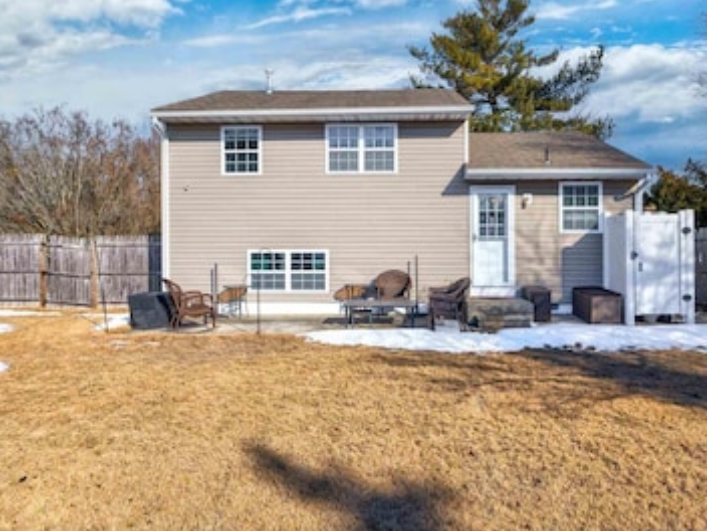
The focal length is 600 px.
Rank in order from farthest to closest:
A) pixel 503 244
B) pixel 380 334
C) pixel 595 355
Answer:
pixel 503 244 > pixel 380 334 > pixel 595 355

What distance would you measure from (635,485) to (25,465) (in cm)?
464

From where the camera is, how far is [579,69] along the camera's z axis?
82.2 feet

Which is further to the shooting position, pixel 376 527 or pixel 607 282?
pixel 607 282

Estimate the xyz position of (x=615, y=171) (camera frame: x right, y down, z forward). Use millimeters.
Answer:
(5291, -1896, 11852)

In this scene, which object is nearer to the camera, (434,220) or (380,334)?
(380,334)

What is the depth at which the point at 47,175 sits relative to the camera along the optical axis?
20.4 metres

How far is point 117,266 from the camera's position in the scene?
15.1 m

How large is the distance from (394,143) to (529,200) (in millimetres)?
3062

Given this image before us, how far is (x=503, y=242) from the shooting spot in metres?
12.6

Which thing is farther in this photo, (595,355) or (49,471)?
(595,355)

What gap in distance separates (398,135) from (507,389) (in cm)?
708

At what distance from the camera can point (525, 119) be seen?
24884 mm

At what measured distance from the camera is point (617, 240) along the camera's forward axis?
11.7m

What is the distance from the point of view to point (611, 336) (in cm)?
1022

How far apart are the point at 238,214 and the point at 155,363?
4904 millimetres

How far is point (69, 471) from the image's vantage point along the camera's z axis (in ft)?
15.7

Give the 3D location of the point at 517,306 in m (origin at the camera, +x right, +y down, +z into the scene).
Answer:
(3.00, 0.73, 10.94)

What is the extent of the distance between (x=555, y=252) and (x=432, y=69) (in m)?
15.8

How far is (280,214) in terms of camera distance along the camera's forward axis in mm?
12903

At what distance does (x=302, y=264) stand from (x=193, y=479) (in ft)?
28.3

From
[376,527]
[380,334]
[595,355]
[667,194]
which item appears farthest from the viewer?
[667,194]

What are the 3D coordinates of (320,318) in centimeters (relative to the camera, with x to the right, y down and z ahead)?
(-67, 108, 1264)
